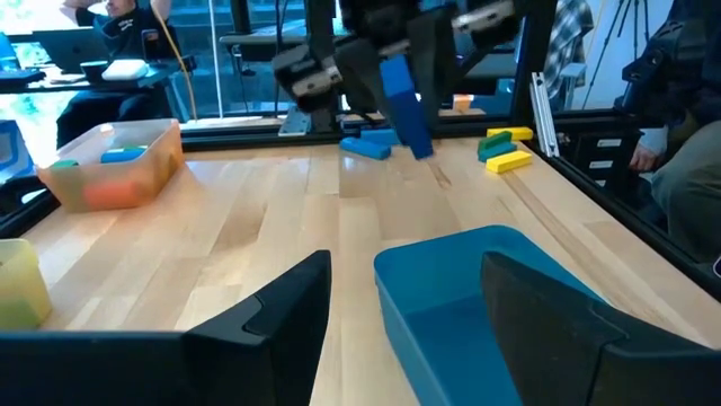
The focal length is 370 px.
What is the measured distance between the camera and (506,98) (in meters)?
0.900

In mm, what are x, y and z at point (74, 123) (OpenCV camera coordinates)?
(-1608, -463, 2007)

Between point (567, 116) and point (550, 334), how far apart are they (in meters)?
0.741

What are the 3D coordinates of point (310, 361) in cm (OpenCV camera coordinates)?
(-1.3, 3.7, 8.7)

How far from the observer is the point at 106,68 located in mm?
1690

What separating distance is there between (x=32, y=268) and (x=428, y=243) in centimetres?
33.1

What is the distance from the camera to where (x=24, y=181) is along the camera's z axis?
48.3 centimetres

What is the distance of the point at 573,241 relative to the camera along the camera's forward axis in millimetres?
395

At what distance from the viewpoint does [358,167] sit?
0.572 meters

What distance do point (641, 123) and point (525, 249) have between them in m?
0.573

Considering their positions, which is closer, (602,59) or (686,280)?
(686,280)

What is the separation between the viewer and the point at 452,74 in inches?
10.53

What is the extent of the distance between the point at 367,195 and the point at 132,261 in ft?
0.935

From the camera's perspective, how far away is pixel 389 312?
259 millimetres

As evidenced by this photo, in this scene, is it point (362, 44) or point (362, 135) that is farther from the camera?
point (362, 135)

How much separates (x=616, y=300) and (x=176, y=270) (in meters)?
0.420

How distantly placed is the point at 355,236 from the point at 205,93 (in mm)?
2524

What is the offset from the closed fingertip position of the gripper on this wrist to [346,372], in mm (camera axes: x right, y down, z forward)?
(-23, 102, 157)

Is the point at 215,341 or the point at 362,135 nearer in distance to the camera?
the point at 215,341

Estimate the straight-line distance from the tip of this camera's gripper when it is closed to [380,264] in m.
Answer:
0.166

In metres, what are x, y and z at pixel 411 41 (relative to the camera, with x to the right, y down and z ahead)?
(0.032, -0.110, 0.242)

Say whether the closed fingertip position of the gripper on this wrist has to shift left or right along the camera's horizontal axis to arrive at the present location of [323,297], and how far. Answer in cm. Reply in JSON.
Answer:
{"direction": "left", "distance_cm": 2.1}

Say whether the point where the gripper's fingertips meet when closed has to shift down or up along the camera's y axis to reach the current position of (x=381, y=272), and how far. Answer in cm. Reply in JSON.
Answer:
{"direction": "down", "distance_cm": 3.0}

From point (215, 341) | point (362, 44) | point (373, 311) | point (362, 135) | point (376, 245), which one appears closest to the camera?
point (215, 341)

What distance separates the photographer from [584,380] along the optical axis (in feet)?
0.202

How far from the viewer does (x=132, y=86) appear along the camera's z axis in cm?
167.7

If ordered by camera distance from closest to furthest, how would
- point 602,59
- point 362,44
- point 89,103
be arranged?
point 362,44
point 89,103
point 602,59
